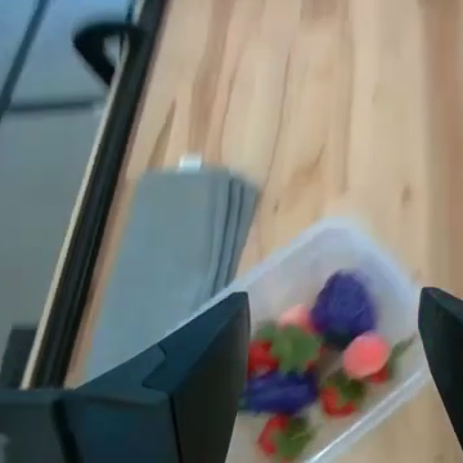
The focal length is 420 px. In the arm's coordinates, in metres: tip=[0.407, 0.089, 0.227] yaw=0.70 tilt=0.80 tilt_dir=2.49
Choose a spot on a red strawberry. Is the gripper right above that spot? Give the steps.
Red strawberry: at (342, 391)
Going straight down, the gripper lands at: (373, 383)
Gap right in the image ≈ -0.021 m
Gap up in the image ≈ -0.007 m
Image right, in the arm's axes = (cos(yaw), sin(yaw)) = (cos(0.70), sin(0.70)) = (0.765, 0.644)
Image up, in the arm's axes = (-sin(yaw), cos(yaw)) = (-0.644, 0.765)
Move = gap right × image right + gap up × image up = -0.021 × (0.765, 0.644) + (-0.007) × (-0.644, 0.765) = (-0.012, -0.019) m
Target = tip + move = (0.407, 0.089) + (-0.012, -0.019) = (0.395, 0.070) m
Length of the move = √((-0.012)² + (-0.019)²) = 0.022 m
Lined up (within 0.02 m)? 0.022 ≥ 0.02, so no
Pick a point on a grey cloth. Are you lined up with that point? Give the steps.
Grey cloth: at (193, 206)
Going straight down, the gripper lands at: (373, 383)
Gap right in the image ≈ -0.156 m
Gap up in the image ≈ 0.161 m
Image right, in the arm's axes = (cos(yaw), sin(yaw)) = (cos(0.70), sin(0.70)) = (0.765, 0.644)
Image up, in the arm's axes = (-sin(yaw), cos(yaw)) = (-0.644, 0.765)
Move = gap right × image right + gap up × image up = -0.156 × (0.765, 0.644) + 0.161 × (-0.644, 0.765) = (-0.223, 0.023) m
Target = tip + move = (0.407, 0.089) + (-0.223, 0.023) = (0.184, 0.112) m
Length of the move = √((-0.223)² + 0.023²) = 0.224 m
Lined up (within 0.02 m)? 0.224 ≥ 0.02, so no
